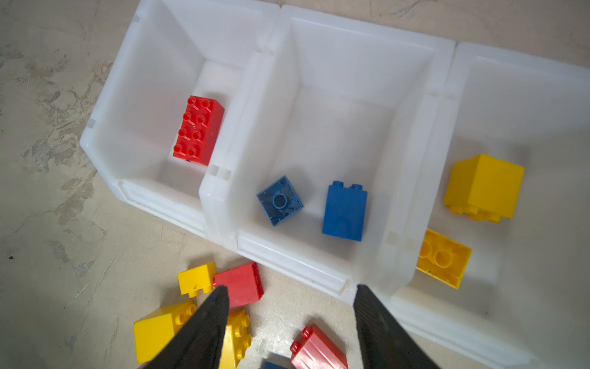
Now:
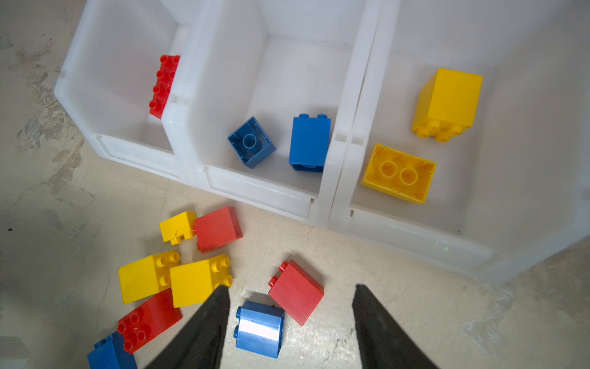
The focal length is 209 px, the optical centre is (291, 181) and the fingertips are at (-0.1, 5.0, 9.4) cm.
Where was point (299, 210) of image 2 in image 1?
[331, 284]
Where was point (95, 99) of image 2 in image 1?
[119, 145]
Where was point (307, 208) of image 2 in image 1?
[341, 286]
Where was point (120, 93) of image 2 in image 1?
[144, 135]
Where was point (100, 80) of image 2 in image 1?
[126, 125]
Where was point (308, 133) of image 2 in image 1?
[343, 206]
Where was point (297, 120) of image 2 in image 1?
[331, 188]
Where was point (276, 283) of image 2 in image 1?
[299, 351]
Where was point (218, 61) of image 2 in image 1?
[259, 128]
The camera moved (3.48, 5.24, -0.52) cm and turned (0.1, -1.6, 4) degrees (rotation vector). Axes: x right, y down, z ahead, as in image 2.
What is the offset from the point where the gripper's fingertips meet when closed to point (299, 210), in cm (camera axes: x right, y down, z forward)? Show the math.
Match in image 1: (331, 284)
Lens distortion: small
Corrected for the turn = (331, 284) rotated by (-0.1, 1.6, -4) degrees = (344, 282)
Disparity in y = 282 - 210 = 72 px
Pixels from centre = 282 - 181 = 101 px
Depth = (focal length × move down - pixels from centre × move ahead) / disparity = (209 × 5.24 - 101 × (-0.52)) / 72 = (1095.16 - (-52.52)) / 72 = 1147.68 / 72 = 15.9 cm
Right of the camera = (x - centre x) × depth / focal length = (299 - 291) × 15.9 / 209 = 0.6 cm
Down from the camera = (y - centre y) × depth / focal length = (210 - 181) × 15.9 / 209 = 2.2 cm
From the fingertips = (right, down, depth) - fingertips = (0.6, 2.2, 15.9) - (-0.1, 5.0, 9.4) = (0.7, -2.8, 6.5) cm
Between the fingers? no
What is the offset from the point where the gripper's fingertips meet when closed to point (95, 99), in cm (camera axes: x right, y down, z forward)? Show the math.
Match in image 1: (119, 145)
Lens distortion: small
Corrected for the turn = (119, 145) rotated by (-0.1, 1.6, -4) degrees = (127, 158)
Disparity in y = 158 - 99 = 59 px
Pixels from centre = 158 - 181 = -23 px
Depth = (focal length × move down - pixels from centre × move ahead) / disparity = (209 × 5.24 - (-23) × (-0.52)) / 59 = (1095.16 - 11.96) / 59 = 1083.2 / 59 = 18.4 cm
Right of the camera ≈ -17.4 cm
Down from the camera ≈ -6.8 cm
From the fingertips = (right, down, depth) - fingertips = (-17.4, -6.8, 18.4) - (-0.1, 5.0, 9.4) = (-17.3, -11.8, 9.0) cm
Between the fingers? no
